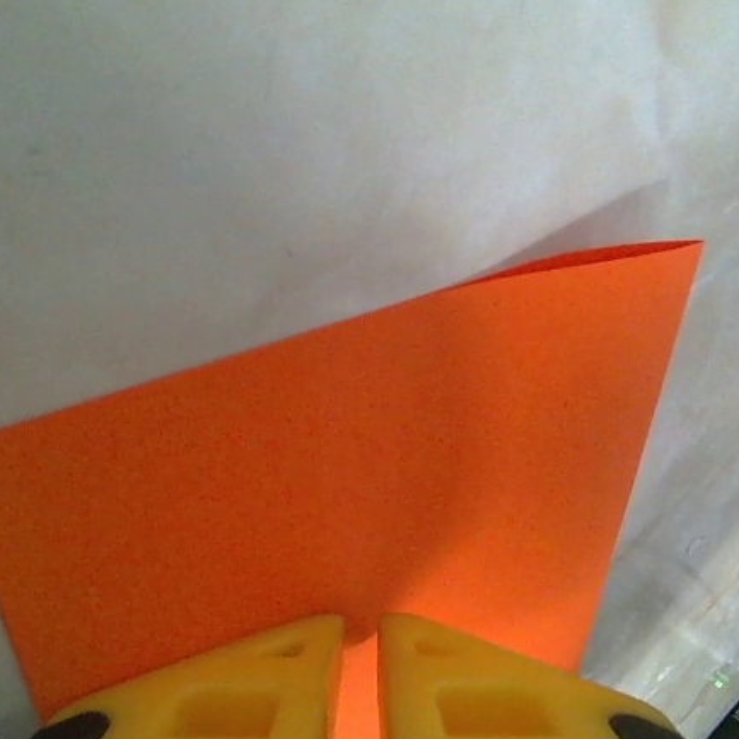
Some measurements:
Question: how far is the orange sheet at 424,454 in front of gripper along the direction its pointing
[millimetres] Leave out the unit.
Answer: 6

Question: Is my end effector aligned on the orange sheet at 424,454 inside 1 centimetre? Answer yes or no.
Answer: no

